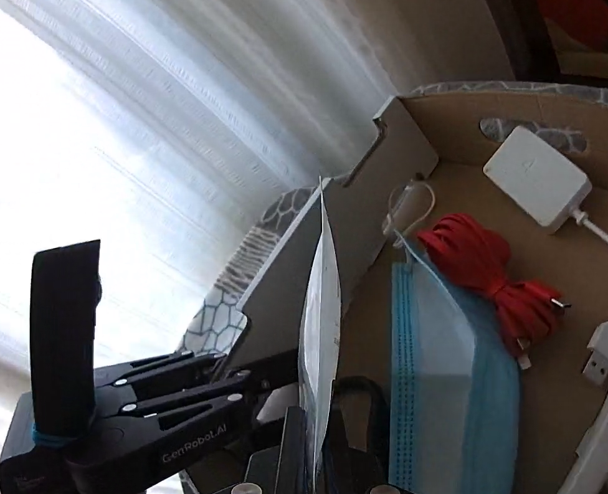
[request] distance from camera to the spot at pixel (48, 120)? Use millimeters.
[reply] ~327 mm.
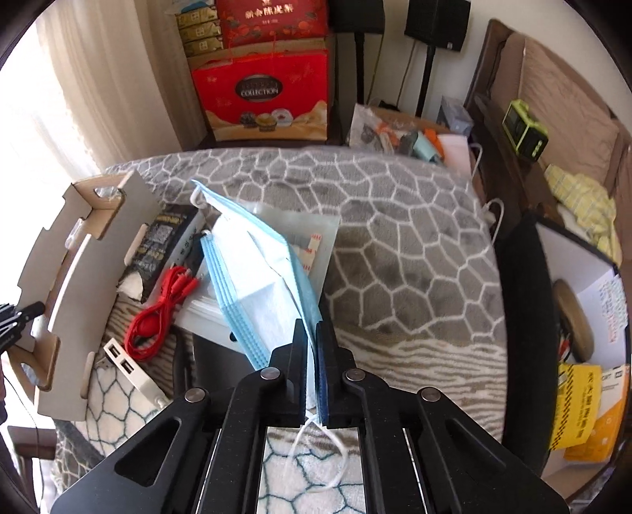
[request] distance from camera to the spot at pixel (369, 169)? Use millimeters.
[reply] ~251 mm.
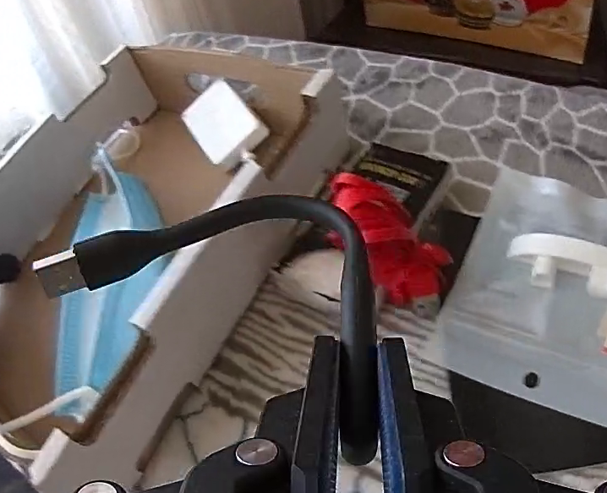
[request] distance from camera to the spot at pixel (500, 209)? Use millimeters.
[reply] ~259 mm.
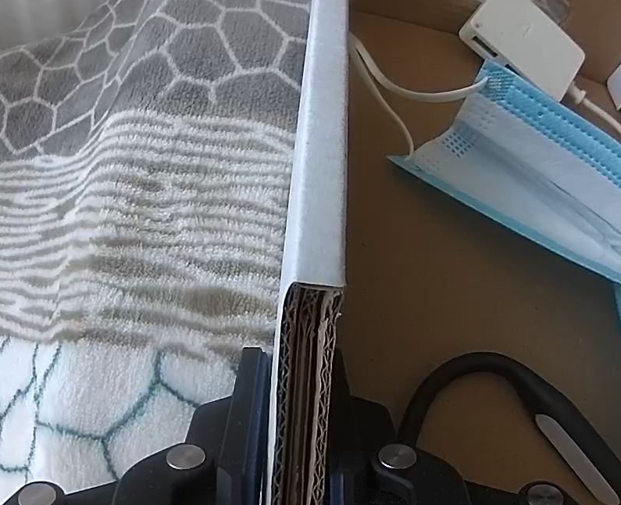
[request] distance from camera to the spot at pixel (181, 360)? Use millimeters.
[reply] ~129 mm.
